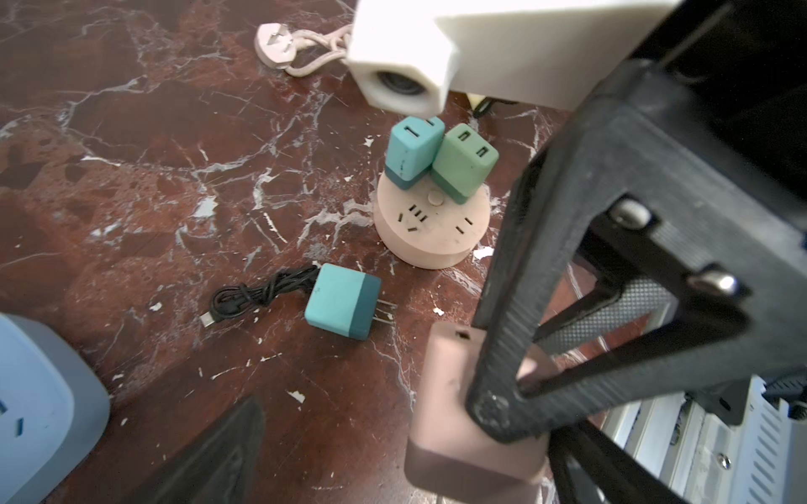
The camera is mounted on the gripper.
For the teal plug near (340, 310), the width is 4 centimeters.
